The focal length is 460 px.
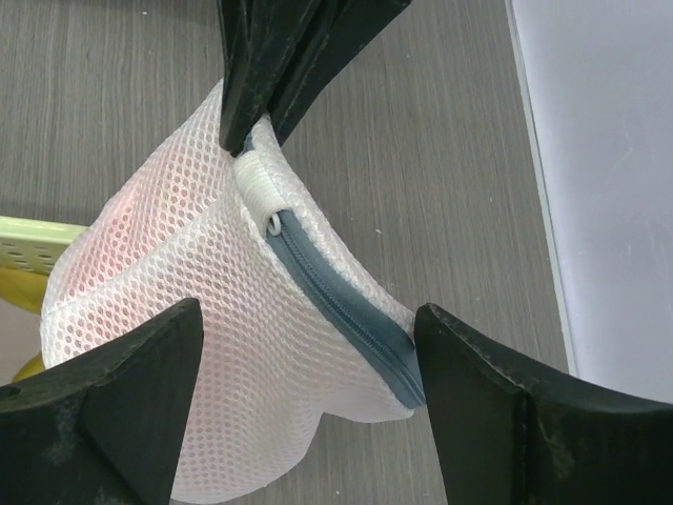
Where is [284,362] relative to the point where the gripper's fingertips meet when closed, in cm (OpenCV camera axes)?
(-0.9, 1.9, 1.1)

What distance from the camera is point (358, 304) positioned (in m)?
0.14

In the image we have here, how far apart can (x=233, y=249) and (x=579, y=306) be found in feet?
1.50

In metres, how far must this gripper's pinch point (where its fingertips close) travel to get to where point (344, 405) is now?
0.04

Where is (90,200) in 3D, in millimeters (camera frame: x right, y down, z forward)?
(-175, -37, 315)

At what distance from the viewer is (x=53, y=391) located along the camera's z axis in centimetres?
7.4

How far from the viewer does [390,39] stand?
1.564 ft

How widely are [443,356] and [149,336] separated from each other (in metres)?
0.07

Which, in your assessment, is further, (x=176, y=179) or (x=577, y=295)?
(x=577, y=295)

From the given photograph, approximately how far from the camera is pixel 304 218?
0.442 ft

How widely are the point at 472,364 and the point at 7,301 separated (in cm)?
24.7

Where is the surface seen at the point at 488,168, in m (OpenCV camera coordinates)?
(0.161, -0.089, 0.492)

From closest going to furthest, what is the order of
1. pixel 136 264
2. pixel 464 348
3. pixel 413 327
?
pixel 464 348 < pixel 413 327 < pixel 136 264

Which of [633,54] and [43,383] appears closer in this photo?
[43,383]

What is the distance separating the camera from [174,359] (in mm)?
119

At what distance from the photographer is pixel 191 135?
173mm

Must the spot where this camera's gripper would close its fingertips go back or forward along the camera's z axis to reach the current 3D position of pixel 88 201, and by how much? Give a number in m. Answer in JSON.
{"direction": "forward", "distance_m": 0.165}

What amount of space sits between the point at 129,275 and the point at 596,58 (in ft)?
1.74

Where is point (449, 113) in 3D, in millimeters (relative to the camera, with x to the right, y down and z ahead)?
(119, -147, 488)

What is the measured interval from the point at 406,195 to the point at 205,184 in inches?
11.61

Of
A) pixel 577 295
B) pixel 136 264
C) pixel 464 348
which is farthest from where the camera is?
pixel 577 295

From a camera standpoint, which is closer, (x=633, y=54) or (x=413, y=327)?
(x=413, y=327)

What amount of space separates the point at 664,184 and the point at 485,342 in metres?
0.43

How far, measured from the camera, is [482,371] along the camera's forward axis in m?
0.09

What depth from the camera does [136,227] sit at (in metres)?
0.18

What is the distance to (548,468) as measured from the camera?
0.219ft

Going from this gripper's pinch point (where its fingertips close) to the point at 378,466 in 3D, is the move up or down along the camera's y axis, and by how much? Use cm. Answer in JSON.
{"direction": "down", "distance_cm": 15.0}
